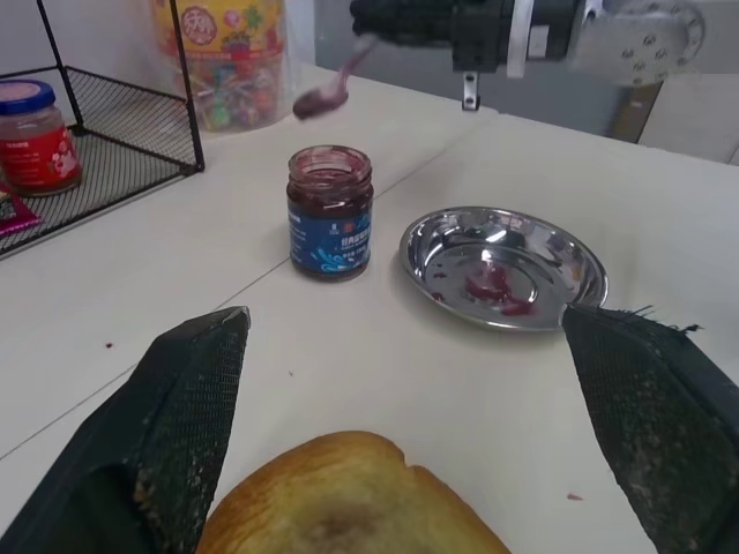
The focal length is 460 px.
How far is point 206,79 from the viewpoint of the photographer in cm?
51.0

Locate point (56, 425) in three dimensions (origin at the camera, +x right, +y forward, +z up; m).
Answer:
(-0.158, 0.231, -0.074)

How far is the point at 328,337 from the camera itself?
0.944 feet

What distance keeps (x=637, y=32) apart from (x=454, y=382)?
0.718 ft

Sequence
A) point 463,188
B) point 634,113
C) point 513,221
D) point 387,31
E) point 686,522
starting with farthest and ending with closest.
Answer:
point 634,113 > point 463,188 > point 513,221 > point 387,31 > point 686,522

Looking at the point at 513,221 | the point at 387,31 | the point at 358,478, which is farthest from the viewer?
the point at 513,221

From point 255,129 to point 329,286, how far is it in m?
0.317

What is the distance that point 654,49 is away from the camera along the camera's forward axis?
0.252m

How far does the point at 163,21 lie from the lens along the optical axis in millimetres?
473

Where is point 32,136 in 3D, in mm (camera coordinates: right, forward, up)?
(-277, 377, 118)

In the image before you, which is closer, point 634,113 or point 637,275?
point 637,275

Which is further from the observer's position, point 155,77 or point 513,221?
point 155,77

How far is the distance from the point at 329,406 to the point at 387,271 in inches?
4.99

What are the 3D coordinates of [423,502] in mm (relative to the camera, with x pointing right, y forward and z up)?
(22, 185, -91)

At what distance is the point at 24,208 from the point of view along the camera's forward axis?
0.366 m

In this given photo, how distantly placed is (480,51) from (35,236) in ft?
1.141

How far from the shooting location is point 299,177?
0.944 feet

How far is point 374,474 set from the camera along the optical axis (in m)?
0.194

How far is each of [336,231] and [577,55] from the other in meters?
0.177

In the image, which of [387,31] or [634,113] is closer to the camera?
[387,31]

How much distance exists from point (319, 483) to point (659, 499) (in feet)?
0.481

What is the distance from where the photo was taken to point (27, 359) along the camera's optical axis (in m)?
0.263

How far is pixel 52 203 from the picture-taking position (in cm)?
39.8
